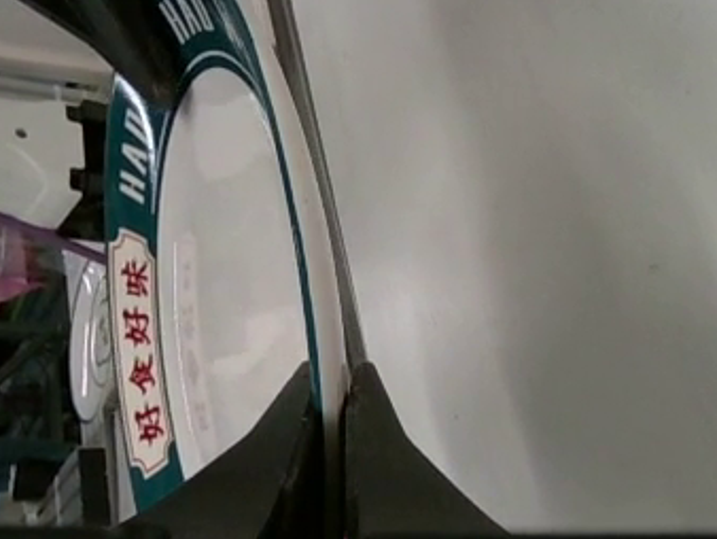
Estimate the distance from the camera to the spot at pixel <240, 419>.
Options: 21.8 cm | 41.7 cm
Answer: 21.8 cm
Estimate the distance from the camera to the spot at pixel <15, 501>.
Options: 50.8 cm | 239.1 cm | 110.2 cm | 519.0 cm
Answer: 110.2 cm
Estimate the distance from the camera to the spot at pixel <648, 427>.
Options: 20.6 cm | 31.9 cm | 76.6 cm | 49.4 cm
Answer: 31.9 cm
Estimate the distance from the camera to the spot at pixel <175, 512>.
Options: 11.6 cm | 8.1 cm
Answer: 8.1 cm
